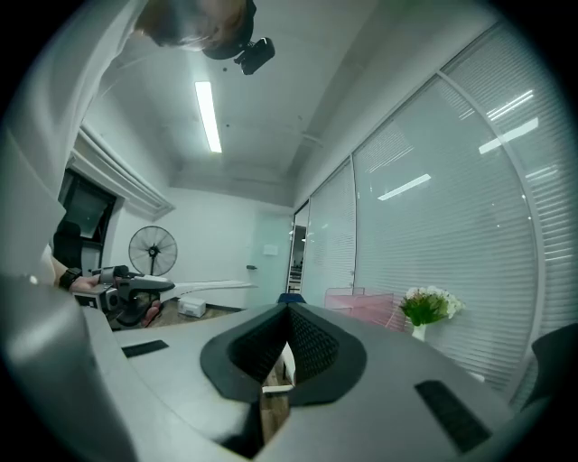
| camera depth of the spot at (293,191) | 12.0 feet. |
| depth at the spot at (390,200) | 2.7 feet. |
| the spot at (284,192) z-depth | 11.8 feet. |
| the spot at (179,189) distance from viewpoint | 9.6 feet. |
